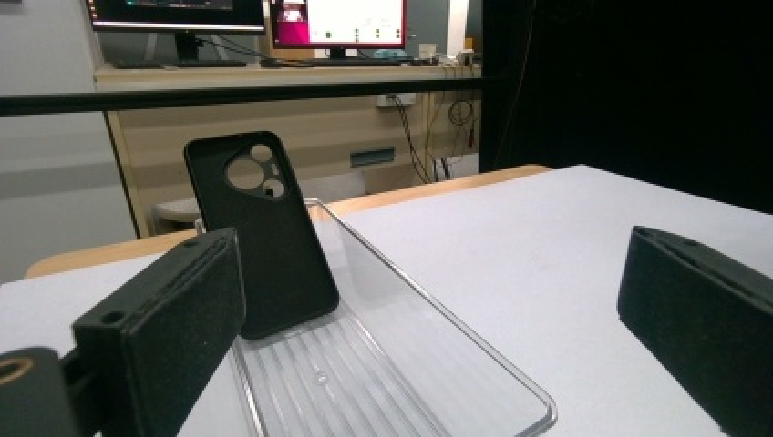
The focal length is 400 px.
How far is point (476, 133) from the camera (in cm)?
190.1
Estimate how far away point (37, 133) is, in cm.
108.4
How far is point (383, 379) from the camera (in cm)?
24.8
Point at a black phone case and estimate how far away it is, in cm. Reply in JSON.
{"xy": [239, 170], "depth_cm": 32.9}
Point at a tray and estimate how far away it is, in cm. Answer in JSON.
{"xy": [381, 368], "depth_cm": 25.7}
